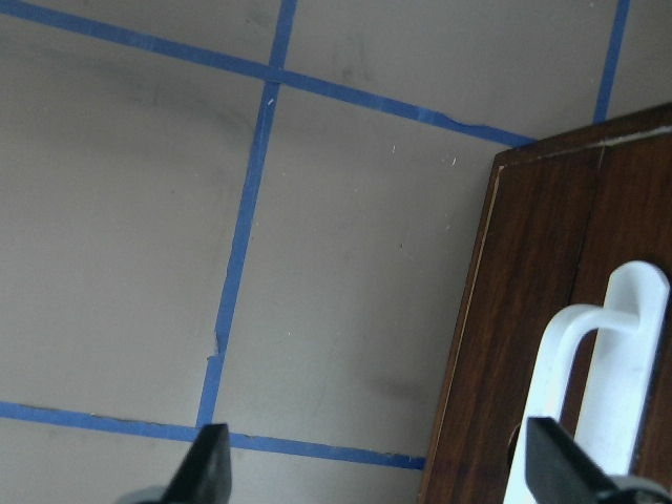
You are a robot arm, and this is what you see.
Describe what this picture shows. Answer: A grey surface marked with a grid of blue tape lines, with a dark brown wooden object holding a curved white piece at the right and dark gripper tips at the bottom edge.
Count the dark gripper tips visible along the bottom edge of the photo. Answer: Two.
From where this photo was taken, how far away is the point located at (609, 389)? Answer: 189 millimetres
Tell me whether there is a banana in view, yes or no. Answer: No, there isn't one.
